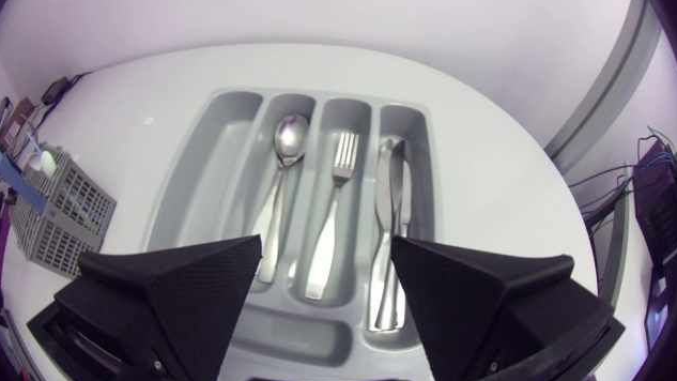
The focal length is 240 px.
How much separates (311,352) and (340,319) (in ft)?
0.172

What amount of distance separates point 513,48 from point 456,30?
0.152m

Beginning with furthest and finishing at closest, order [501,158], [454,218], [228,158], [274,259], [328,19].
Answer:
1. [328,19]
2. [501,158]
3. [228,158]
4. [454,218]
5. [274,259]

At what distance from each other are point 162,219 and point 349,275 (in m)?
0.197

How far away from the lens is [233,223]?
0.215 metres

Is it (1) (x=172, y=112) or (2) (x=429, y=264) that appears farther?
(1) (x=172, y=112)

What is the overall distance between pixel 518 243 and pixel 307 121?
0.319m

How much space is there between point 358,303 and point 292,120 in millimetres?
220

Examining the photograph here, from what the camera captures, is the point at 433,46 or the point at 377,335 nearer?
the point at 377,335

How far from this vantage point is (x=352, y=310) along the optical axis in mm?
172

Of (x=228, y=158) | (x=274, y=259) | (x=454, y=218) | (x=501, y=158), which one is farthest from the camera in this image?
(x=501, y=158)

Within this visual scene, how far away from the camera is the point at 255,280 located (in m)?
0.221

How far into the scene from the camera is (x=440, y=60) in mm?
456

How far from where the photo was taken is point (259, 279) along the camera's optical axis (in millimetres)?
221

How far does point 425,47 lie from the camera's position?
0.437 m

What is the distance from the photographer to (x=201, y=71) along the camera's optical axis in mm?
401

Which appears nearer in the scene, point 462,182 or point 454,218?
point 454,218

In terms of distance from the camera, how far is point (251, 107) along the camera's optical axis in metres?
0.295

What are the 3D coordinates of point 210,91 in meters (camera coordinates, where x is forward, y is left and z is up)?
(0.365, 0.229, 0.175)

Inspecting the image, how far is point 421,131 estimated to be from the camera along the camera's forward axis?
10.57 inches

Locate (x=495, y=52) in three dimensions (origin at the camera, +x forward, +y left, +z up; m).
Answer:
(0.397, -0.359, 0.302)

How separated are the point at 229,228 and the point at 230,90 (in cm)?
18.4

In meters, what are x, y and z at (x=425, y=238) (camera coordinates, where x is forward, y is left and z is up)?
(0.215, -0.081, -0.045)
